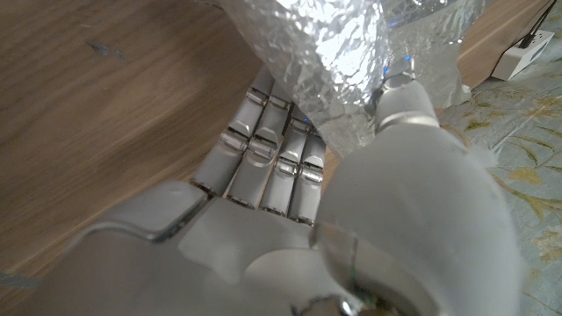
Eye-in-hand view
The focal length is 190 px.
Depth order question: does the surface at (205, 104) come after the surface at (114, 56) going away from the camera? Yes.
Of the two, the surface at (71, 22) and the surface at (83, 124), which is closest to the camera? In the depth comparison of the surface at (71, 22) and the surface at (83, 124), the closer one is the surface at (71, 22).
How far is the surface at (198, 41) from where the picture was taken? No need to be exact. The z-distance from the camera to the surface at (198, 41) is 8 inches.
